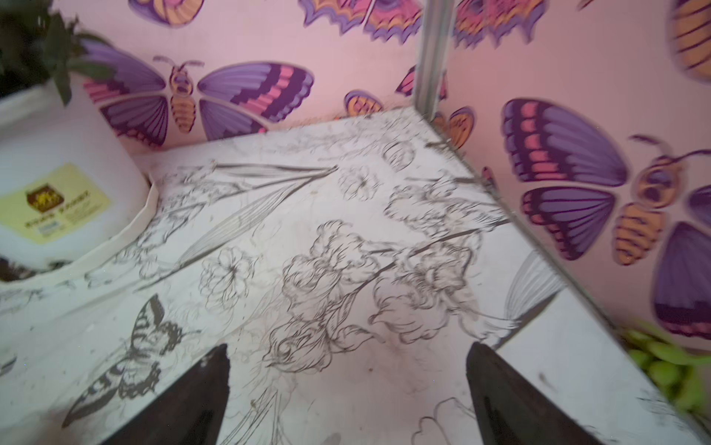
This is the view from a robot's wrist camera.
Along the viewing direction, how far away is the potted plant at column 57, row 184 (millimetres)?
Approximately 208 mm.

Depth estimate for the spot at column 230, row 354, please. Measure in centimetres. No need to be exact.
The depth is 20 cm.

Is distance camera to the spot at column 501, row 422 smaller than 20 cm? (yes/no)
yes

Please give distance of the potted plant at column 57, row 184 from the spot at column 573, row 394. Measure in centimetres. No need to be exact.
Around 42 cm, point to point.

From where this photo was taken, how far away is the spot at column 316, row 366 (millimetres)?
About 188 mm from the camera.

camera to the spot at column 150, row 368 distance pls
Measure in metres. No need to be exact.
Somewhere near 0.19 m.

